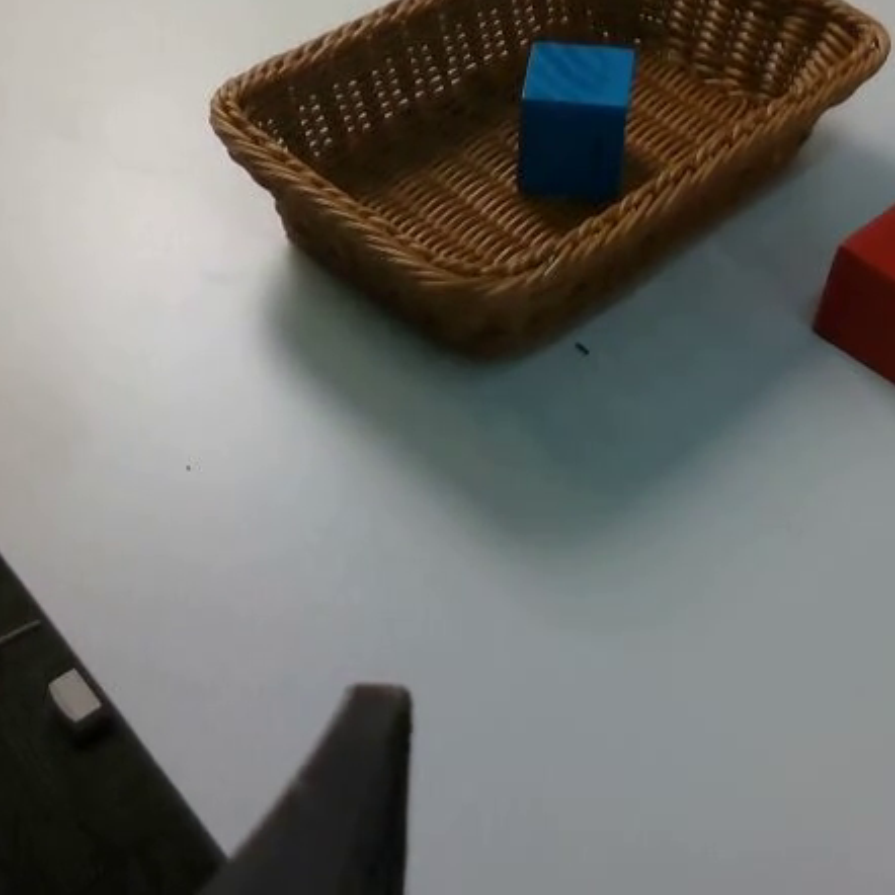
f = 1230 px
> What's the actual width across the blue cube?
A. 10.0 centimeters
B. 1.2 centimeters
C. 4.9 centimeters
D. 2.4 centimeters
C. 4.9 centimeters
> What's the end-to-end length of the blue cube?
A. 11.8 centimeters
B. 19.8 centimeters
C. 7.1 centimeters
C. 7.1 centimeters
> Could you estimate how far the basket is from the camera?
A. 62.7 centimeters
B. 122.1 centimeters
A. 62.7 centimeters
